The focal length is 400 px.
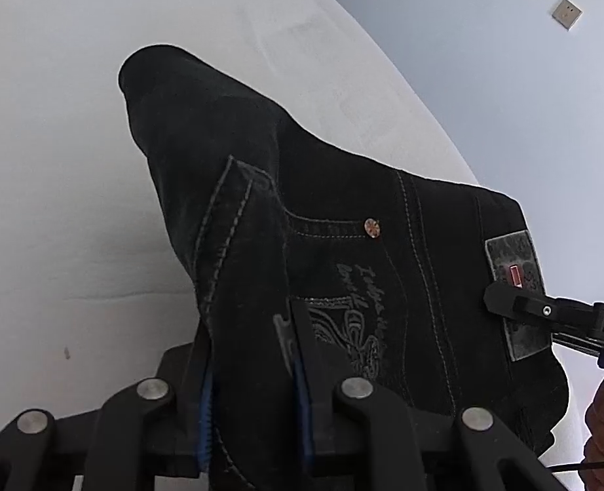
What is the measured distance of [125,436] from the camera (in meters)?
0.06

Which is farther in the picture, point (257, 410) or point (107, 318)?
point (107, 318)

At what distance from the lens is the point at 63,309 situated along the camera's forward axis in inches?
7.83

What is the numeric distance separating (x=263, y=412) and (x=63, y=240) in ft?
0.64

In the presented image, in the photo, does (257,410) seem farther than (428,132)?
No

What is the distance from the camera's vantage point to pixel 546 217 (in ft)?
3.66

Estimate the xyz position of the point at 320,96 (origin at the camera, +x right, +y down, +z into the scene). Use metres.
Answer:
(0.025, -0.184, 0.475)

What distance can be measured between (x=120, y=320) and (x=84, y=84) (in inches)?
8.88

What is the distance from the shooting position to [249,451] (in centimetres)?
8.3

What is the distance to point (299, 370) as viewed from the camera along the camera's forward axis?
0.294ft

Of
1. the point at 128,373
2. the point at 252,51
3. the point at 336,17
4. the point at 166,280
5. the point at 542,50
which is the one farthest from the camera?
the point at 542,50

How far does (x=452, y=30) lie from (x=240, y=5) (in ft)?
3.87

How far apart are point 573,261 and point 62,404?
1.30m

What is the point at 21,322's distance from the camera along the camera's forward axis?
180mm

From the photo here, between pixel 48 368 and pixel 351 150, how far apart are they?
0.36 meters

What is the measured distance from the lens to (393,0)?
1.63m

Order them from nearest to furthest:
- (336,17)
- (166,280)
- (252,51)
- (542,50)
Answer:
1. (166,280)
2. (252,51)
3. (336,17)
4. (542,50)

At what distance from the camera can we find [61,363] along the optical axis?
18.2 centimetres

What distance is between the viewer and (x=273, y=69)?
18.36 inches

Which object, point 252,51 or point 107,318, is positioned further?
point 252,51

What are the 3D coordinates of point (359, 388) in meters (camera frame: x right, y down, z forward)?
(0.013, 0.030, 0.081)

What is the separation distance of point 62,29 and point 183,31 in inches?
6.03

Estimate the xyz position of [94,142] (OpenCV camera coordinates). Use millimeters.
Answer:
(-160, -78, 274)
